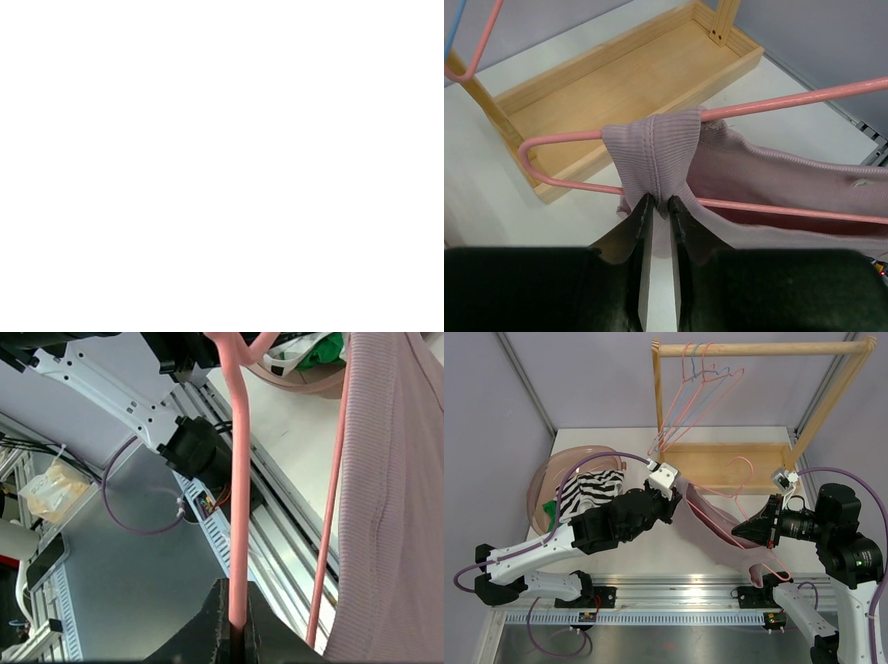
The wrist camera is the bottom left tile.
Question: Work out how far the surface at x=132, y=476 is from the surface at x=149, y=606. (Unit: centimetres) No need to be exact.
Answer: 31 centimetres

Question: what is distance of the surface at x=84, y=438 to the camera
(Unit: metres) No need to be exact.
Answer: 0.91 metres

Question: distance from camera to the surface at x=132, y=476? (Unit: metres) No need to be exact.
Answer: 0.89 metres

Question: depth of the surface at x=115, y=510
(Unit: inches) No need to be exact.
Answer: 34 inches

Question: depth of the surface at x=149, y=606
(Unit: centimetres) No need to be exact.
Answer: 70 centimetres

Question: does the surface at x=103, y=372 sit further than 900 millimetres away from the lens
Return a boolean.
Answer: false

